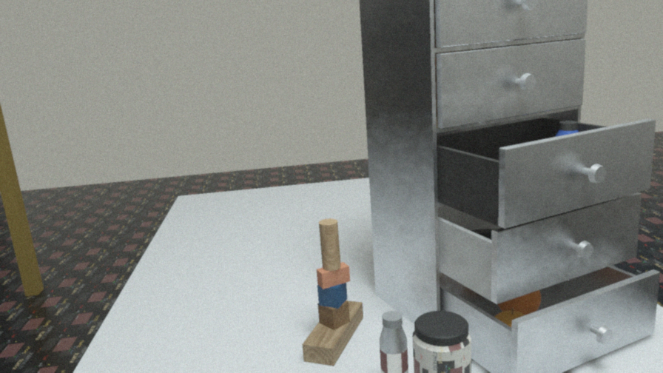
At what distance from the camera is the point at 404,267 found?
3.419 feet

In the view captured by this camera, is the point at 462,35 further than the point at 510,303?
No

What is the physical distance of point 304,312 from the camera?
44.19 inches

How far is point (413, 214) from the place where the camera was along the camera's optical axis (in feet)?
3.213

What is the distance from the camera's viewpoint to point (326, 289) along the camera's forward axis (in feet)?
3.197

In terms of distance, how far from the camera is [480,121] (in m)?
0.903

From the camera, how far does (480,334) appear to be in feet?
2.900

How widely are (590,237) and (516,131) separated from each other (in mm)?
253

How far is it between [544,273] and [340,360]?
1.198 feet

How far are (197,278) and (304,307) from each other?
316mm

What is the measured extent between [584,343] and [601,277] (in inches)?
7.47

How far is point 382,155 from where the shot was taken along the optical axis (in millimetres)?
1041

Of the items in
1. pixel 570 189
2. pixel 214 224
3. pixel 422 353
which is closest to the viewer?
pixel 422 353

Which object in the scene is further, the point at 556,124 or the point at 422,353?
the point at 556,124

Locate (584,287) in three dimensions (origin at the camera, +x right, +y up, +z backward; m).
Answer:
(0.478, -0.191, -1.053)

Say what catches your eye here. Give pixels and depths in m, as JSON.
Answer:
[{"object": "cylinder", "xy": [329, 244], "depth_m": 0.951}, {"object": "cube", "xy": [332, 295], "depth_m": 0.973}, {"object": "bottle", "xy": [393, 344], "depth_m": 0.821}]

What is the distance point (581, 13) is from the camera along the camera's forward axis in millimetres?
947

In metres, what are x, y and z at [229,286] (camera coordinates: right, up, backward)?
(-0.233, -0.226, -1.268)
